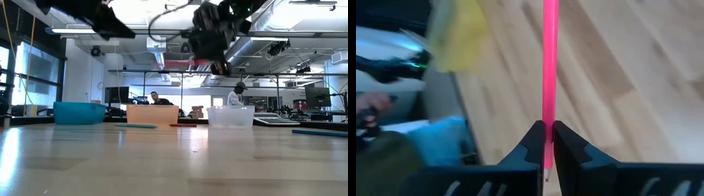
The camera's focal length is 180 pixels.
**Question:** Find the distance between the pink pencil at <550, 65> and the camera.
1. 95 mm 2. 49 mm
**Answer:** 1.

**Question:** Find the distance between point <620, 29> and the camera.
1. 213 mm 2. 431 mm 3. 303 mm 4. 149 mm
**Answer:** 1.

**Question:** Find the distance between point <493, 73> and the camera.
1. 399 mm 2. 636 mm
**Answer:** 1.

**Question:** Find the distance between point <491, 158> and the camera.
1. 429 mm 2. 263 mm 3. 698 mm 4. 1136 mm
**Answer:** 1.

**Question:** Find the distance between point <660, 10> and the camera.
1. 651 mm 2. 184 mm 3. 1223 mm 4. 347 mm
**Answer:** 2.

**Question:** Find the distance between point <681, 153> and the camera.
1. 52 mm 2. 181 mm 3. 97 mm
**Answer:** 2.

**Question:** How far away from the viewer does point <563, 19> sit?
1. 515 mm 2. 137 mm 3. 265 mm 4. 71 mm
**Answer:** 3.

